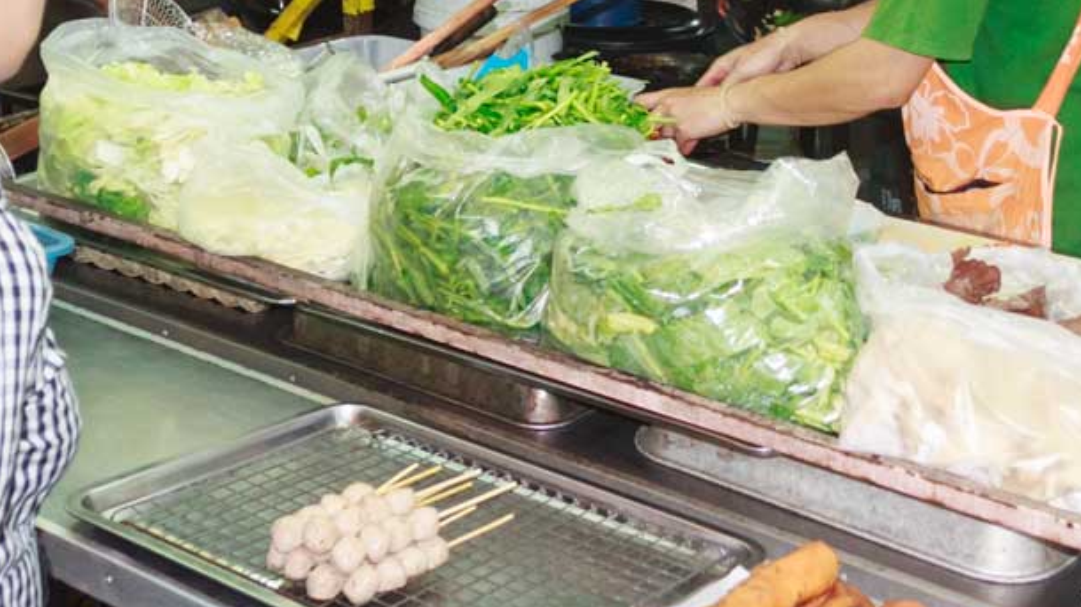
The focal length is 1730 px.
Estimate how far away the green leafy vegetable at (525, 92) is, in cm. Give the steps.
Endpoints: (435, 112), (648, 112)
Actual span ≈ 33.7 cm
Span in pixels = 648 - 435 = 213 px
Distance from the camera = focal length * actual span / span in pixels = 1730 * 33.7 / 213 = 273.7 cm
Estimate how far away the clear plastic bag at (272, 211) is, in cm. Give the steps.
Endpoints: (180, 185), (367, 230)
Actual span ≈ 29.7 cm
Span in pixels = sqrt((367 - 180)^2 + (230 - 185)^2) = 192 px
Distance from the camera = focal length * actual span / span in pixels = 1730 * 29.7 / 192 = 267.6 cm
